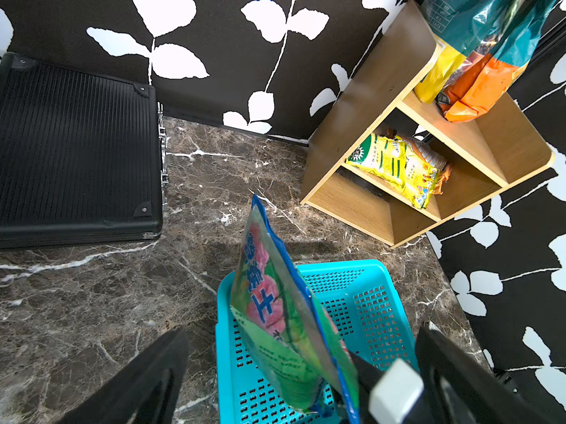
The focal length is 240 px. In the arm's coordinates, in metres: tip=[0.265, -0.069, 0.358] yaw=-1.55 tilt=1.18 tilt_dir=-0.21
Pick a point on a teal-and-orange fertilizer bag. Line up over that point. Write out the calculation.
Teal-and-orange fertilizer bag: at (298, 351)
Spot straight below the gripper: (186, 381)
Offset right in the picture ~ 0.054 m
Offset up in the picture ~ 0.013 m
Picture right, in the arm's axes = (cos(yaw), sin(yaw)) = (cos(-1.55), sin(-1.55)) = (0.021, -1.000)
Picture up, in the arm's axes = (-sin(yaw), cos(yaw)) = (1.000, 0.021)
Move = offset right * picture right + offset up * picture up = 0.054 * (0.021, -1.000) + 0.013 * (1.000, 0.021) = (0.014, -0.054) m
New position = tip + move = (0.265, -0.069) + (0.014, -0.054) = (0.279, -0.123) m
Length of the move = sqrt(0.014**2 + (-0.054)**2) = 0.056 m
Lined up to begin with (within 0.02 m)? 0.056 >= 0.02, so no
